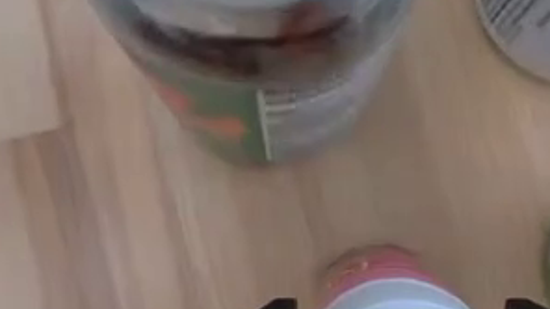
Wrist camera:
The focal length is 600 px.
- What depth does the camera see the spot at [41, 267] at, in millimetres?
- 228 mm
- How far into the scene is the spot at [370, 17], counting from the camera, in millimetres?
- 97 mm
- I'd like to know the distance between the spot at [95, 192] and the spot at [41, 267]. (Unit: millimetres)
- 33 mm
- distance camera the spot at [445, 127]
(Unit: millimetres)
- 184 mm
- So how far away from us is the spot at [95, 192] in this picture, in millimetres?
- 233 mm
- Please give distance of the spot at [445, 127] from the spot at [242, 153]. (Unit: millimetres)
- 66 mm
